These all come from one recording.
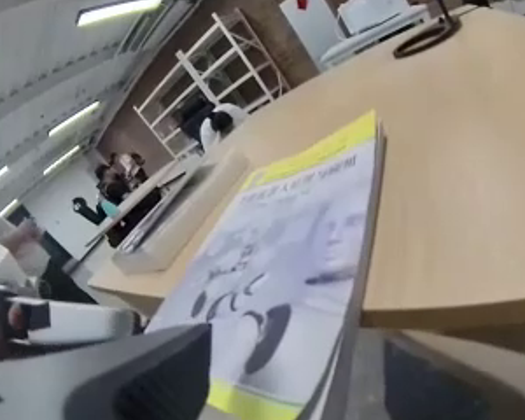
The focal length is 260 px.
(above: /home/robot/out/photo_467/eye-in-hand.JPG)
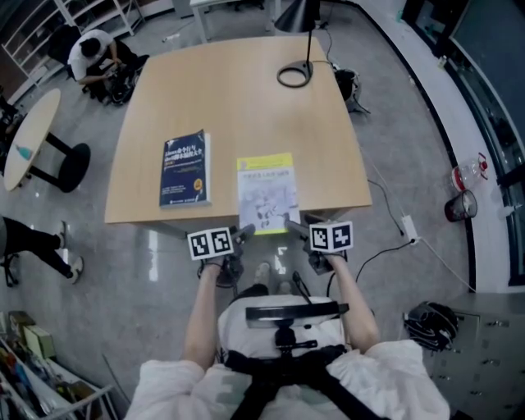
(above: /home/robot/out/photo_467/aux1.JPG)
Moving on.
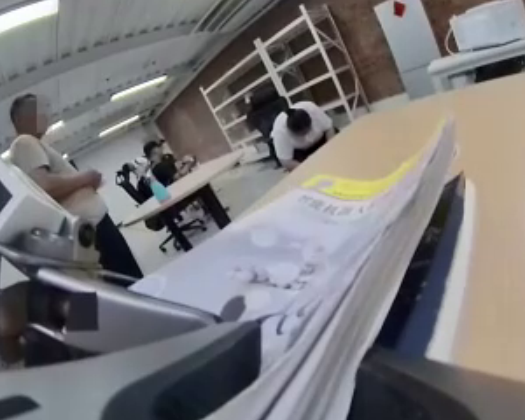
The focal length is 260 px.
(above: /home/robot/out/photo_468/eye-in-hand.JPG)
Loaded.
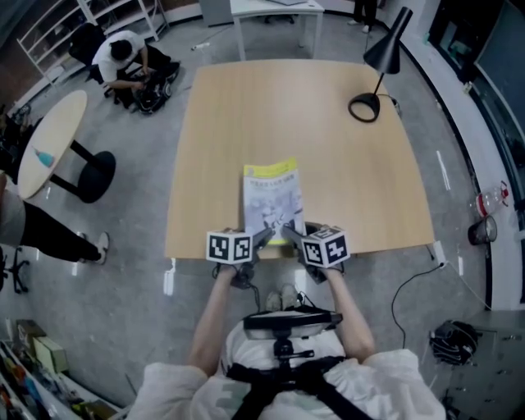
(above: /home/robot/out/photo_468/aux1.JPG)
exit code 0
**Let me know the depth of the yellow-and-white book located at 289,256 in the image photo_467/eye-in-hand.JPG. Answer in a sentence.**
Relative to the camera, the yellow-and-white book located at 289,256 in the image photo_467/eye-in-hand.JPG sits at a depth of 17.3 centimetres.

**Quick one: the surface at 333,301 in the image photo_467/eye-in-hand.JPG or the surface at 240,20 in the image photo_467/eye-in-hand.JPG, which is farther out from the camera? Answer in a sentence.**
Comparing how far the surface at 240,20 in the image photo_467/eye-in-hand.JPG and the surface at 333,301 in the image photo_467/eye-in-hand.JPG are from the camera, the farther is the surface at 240,20 in the image photo_467/eye-in-hand.JPG.

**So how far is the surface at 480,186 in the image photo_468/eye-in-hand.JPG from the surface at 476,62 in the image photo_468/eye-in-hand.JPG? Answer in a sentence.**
The Euclidean distance from the surface at 480,186 in the image photo_468/eye-in-hand.JPG to the surface at 476,62 in the image photo_468/eye-in-hand.JPG measures 155.7 centimetres.

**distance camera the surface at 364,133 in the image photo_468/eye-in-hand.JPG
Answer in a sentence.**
Judging by eye, the surface at 364,133 in the image photo_468/eye-in-hand.JPG is 69.6 centimetres from the camera.

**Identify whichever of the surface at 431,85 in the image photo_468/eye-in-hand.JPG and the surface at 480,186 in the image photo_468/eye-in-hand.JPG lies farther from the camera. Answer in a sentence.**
Of the pair the surface at 431,85 in the image photo_468/eye-in-hand.JPG and the surface at 480,186 in the image photo_468/eye-in-hand.JPG, the one farther out is the surface at 431,85 in the image photo_468/eye-in-hand.JPG.

